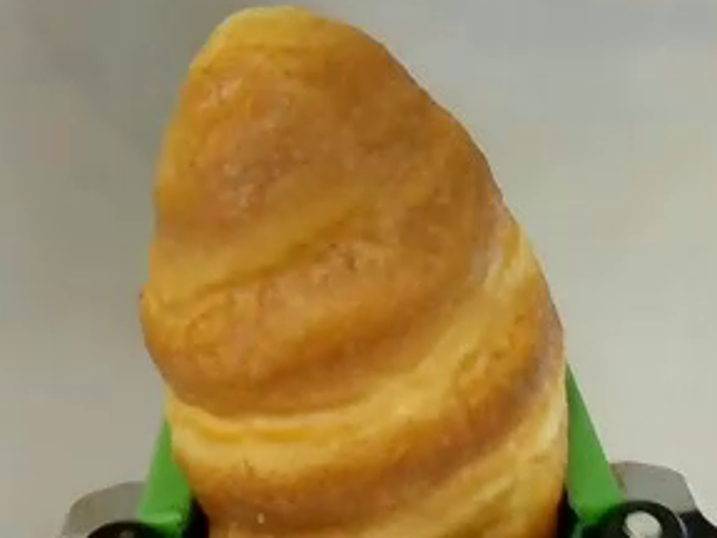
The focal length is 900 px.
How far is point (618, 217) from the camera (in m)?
0.242
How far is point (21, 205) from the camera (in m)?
0.226
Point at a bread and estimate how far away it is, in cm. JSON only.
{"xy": [354, 337], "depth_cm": 9.9}
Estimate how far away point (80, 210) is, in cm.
22.8
